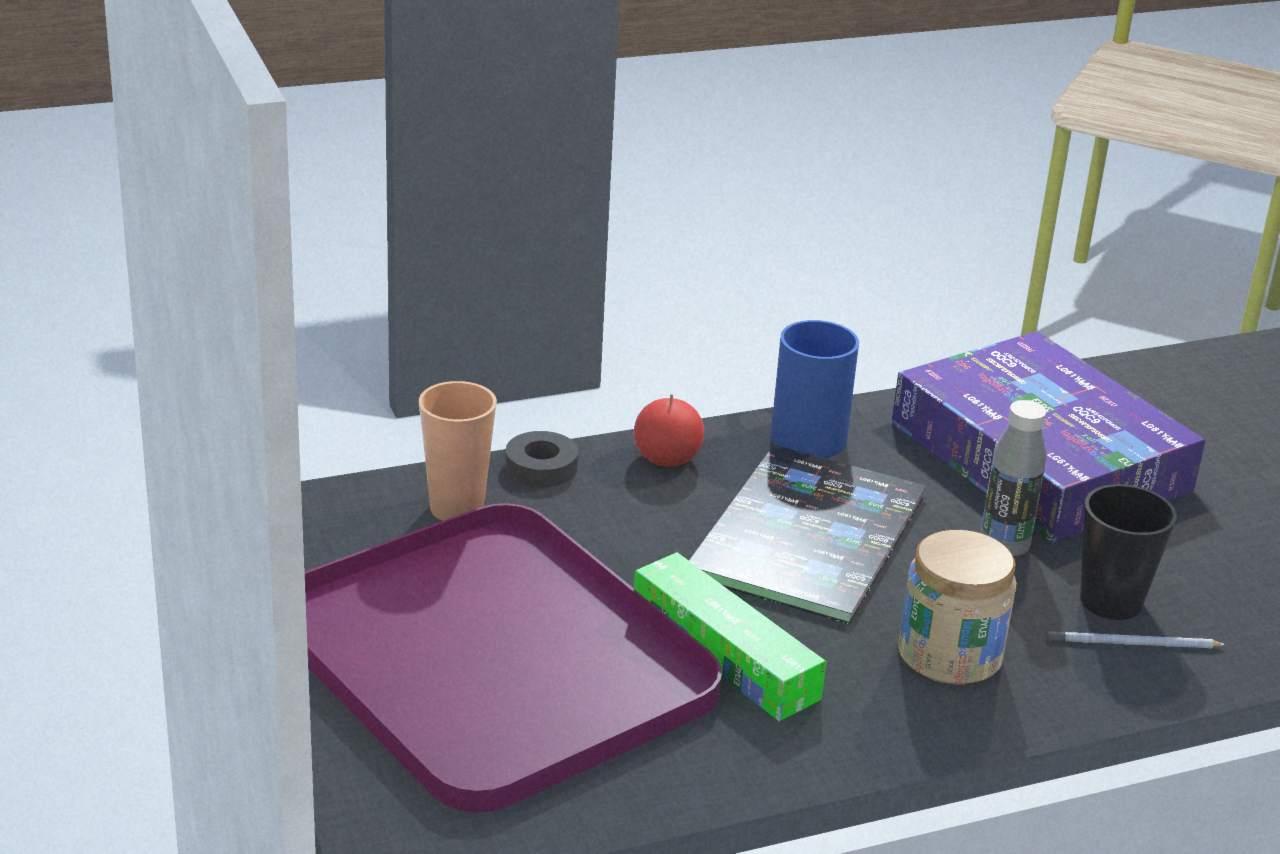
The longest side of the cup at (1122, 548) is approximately 11 cm.
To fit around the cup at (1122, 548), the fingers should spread 6 cm.
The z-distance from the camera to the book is 181 cm.
